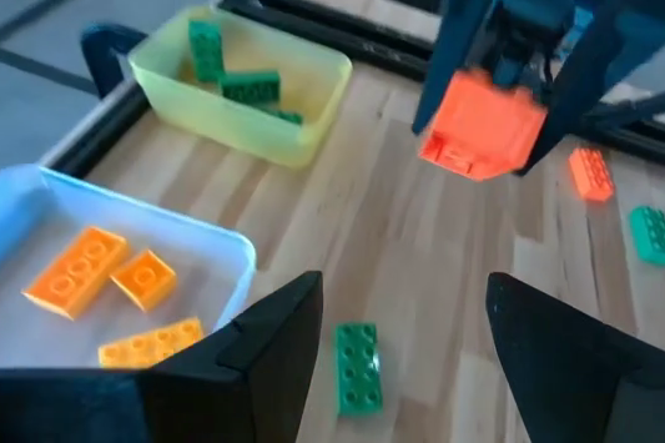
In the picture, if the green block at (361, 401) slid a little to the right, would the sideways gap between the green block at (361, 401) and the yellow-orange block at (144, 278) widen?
yes
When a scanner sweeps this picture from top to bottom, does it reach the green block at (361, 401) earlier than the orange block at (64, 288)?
no
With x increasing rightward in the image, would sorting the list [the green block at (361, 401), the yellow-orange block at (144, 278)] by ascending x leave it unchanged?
no
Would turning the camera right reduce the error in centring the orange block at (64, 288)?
no
